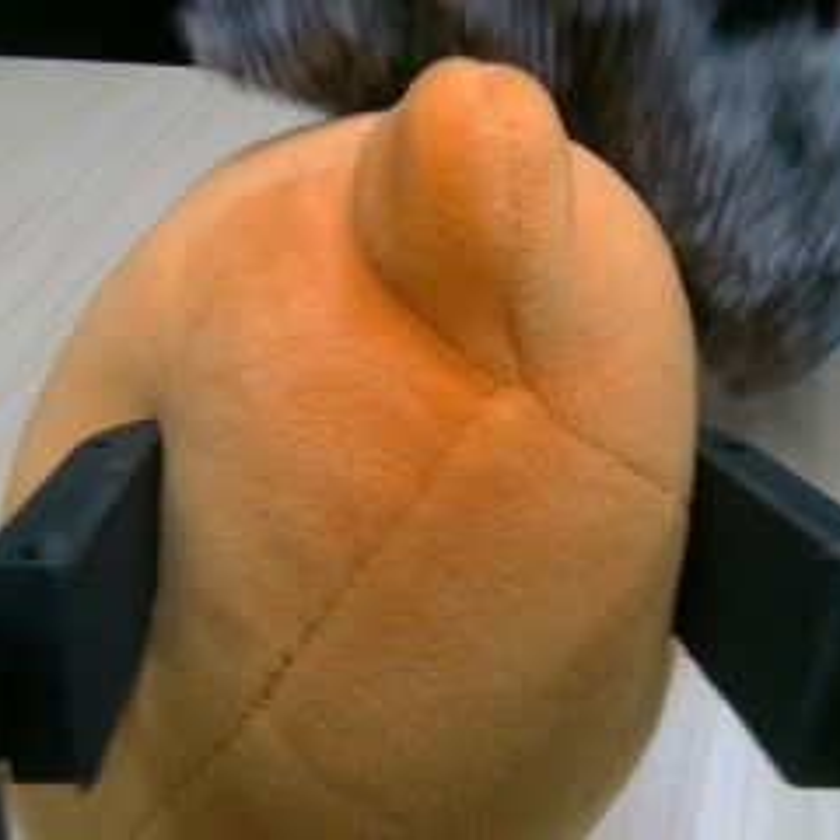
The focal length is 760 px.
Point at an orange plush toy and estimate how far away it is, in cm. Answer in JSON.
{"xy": [386, 509], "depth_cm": 7.4}
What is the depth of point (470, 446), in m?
0.07
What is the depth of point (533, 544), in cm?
7.4
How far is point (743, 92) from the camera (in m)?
0.14
